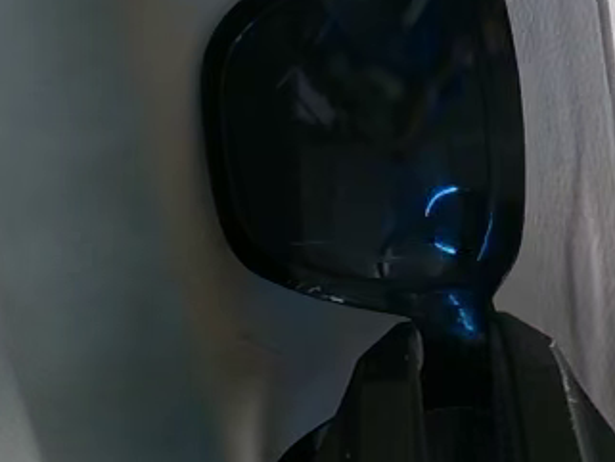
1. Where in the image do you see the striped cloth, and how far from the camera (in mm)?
Not found
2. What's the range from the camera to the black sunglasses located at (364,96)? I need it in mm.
125
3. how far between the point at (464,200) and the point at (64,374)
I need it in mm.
70
